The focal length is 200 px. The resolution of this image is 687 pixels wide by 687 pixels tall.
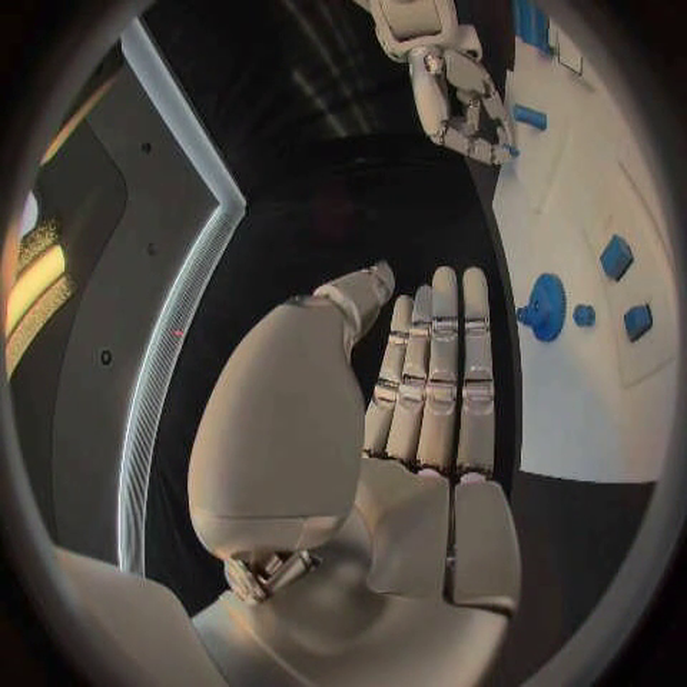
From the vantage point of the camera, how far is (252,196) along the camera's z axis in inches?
55.16

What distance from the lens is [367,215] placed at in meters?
0.832

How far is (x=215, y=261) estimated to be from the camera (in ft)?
3.972

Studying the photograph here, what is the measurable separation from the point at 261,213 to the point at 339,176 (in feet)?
2.007

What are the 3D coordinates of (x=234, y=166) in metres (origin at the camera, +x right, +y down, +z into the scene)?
(-0.956, -1.220, 1.229)

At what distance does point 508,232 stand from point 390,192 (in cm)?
76.8

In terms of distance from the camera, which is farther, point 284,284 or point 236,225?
point 236,225

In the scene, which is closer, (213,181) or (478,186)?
(478,186)

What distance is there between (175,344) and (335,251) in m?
1.161

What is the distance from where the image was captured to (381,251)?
0.737 meters

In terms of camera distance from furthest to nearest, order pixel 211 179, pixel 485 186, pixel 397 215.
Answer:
pixel 211 179
pixel 397 215
pixel 485 186

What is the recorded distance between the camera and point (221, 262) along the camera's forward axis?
3.919 feet

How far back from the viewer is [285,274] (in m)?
0.883

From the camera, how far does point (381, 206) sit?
0.822m

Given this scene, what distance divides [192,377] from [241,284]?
53.2 centimetres

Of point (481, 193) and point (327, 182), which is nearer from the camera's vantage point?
point (481, 193)

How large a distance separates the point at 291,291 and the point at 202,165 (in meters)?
1.344

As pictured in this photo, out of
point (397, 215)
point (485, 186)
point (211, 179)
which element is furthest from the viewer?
point (211, 179)

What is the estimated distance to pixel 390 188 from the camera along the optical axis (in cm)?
84.9

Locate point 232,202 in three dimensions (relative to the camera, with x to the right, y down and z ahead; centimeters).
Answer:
(-94.0, -94.5, 128.7)

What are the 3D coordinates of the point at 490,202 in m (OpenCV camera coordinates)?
(0.299, -0.234, 0.290)

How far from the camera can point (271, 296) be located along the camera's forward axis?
86.9cm

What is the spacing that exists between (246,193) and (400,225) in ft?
4.723
